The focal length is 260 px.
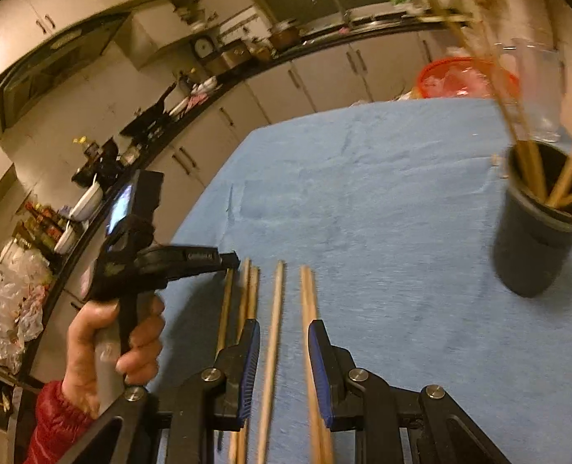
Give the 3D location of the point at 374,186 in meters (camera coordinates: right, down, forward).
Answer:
(0.107, -0.057, 0.295)

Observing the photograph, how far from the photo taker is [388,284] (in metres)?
0.208

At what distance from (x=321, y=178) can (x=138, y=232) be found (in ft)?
0.822

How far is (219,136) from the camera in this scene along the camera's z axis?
4.316 feet

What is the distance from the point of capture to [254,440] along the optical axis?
0.159m

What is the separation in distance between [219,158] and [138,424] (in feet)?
4.563

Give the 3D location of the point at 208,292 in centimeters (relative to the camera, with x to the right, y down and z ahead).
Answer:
(-9.6, 7.3, 30.0)

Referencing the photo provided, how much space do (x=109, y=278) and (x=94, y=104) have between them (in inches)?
64.51

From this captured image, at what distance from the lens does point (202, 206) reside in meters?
0.456

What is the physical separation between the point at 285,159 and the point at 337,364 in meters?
0.391

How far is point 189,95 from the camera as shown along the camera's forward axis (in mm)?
1469

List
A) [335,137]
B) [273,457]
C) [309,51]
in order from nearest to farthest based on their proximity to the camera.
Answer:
[273,457] < [335,137] < [309,51]

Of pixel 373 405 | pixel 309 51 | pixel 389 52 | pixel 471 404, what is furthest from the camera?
pixel 309 51

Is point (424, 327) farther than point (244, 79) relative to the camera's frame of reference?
No

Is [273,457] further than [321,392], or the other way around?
[273,457]

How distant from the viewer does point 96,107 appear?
110.9 centimetres

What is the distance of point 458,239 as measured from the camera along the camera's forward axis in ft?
0.663

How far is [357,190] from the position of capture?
30.4cm

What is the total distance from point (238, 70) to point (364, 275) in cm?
163.5

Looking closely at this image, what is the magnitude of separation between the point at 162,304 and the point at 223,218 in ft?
0.697

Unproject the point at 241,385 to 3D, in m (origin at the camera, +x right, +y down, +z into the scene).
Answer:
(-0.014, 0.048, 0.069)

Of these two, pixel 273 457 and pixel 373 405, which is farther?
pixel 273 457

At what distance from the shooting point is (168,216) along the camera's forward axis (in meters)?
1.064
